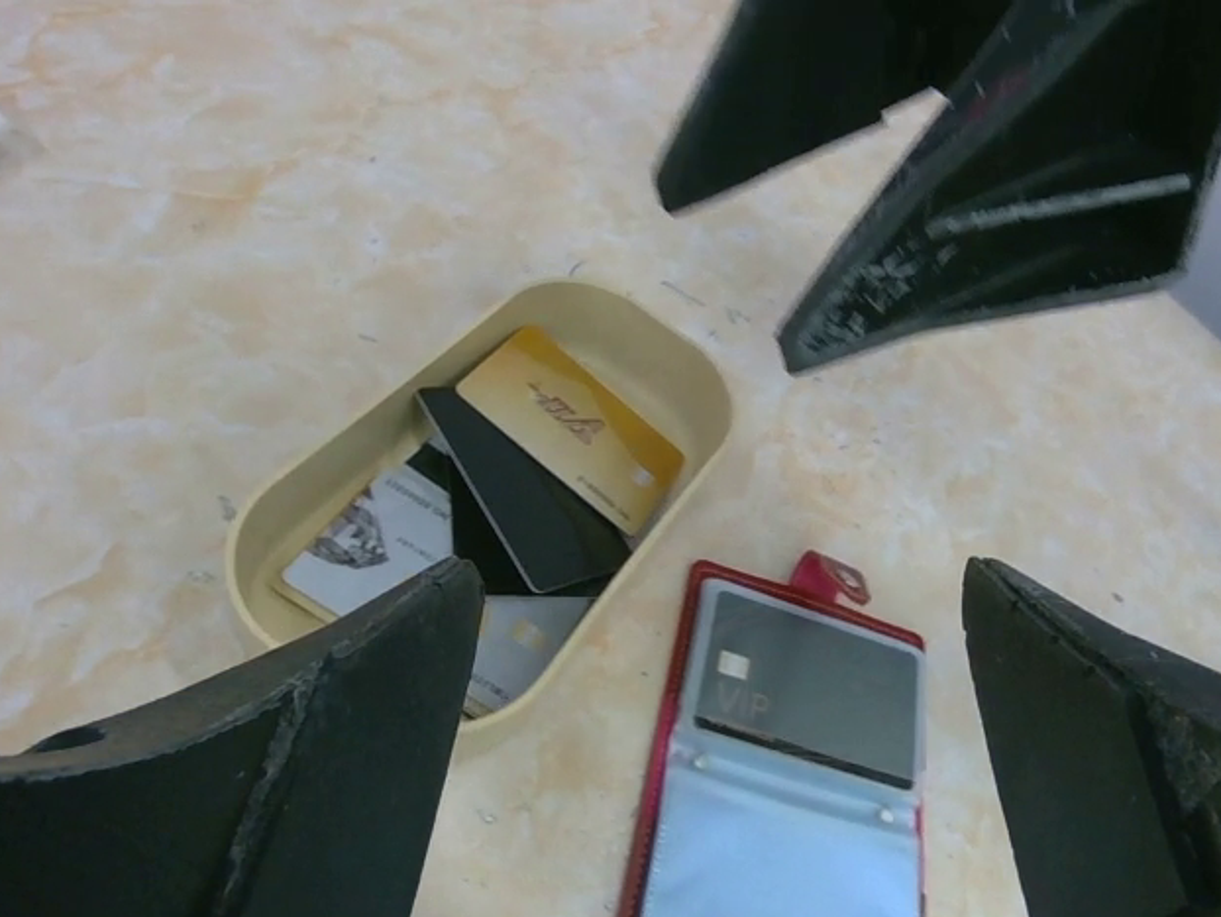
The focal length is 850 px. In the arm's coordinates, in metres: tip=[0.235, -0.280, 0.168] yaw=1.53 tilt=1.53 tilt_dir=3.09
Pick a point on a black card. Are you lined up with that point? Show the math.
Black card: at (562, 540)
Spot straight below the gripper: (553, 821)
Gap right in the image ≈ -0.013 m
Gap up in the image ≈ 0.087 m
Image right, in the arm's axes = (cos(yaw), sin(yaw)) = (cos(1.53), sin(1.53)) = (0.041, 0.999)
Image up, in the arm's axes = (-sin(yaw), cos(yaw)) = (-0.999, 0.041)
Move = gap right × image right + gap up × image up = -0.013 × (0.041, 0.999) + 0.087 × (-0.999, 0.041) = (-0.087, -0.009) m
New position = tip + move = (0.235, -0.280) + (-0.087, -0.009) = (0.148, -0.289) m
Distance to move = √((-0.087)² + (-0.009)²) = 0.087 m
Lined up (within 0.02 m)? 0.087 ≥ 0.02, so no
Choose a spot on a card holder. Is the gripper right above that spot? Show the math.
Card holder: at (776, 859)
Spot straight below the gripper: (553, 821)
Gap right in the image ≈ 0.073 m
Gap up in the image ≈ -0.006 m
Image right, in the arm's axes = (cos(yaw), sin(yaw)) = (cos(1.53), sin(1.53)) = (0.041, 0.999)
Image up, in the arm's axes = (-sin(yaw), cos(yaw)) = (-0.999, 0.041)
Move = gap right × image right + gap up × image up = 0.073 × (0.041, 0.999) + (-0.006) × (-0.999, 0.041) = (0.009, 0.073) m
New position = tip + move = (0.235, -0.280) + (0.009, 0.073) = (0.244, -0.207) m
Distance to move = √(0.009² + 0.073²) = 0.074 m
Lined up (within 0.02 m)? 0.074 ≥ 0.02, so no
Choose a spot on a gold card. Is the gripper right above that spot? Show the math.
Gold card: at (534, 391)
Spot straight below the gripper: (553, 821)
Gap right in the image ≈ -0.031 m
Gap up in the image ≈ 0.149 m
Image right, in the arm's axes = (cos(yaw), sin(yaw)) = (cos(1.53), sin(1.53)) = (0.041, 0.999)
Image up, in the arm's axes = (-sin(yaw), cos(yaw)) = (-0.999, 0.041)
Move = gap right × image right + gap up × image up = -0.031 × (0.041, 0.999) + 0.149 × (-0.999, 0.041) = (-0.150, -0.025) m
New position = tip + move = (0.235, -0.280) + (-0.150, -0.025) = (0.085, -0.305) m
Distance to move = √((-0.150)² + (-0.025)²) = 0.152 m
Lined up (within 0.02 m)? 0.152 ≥ 0.02, so no
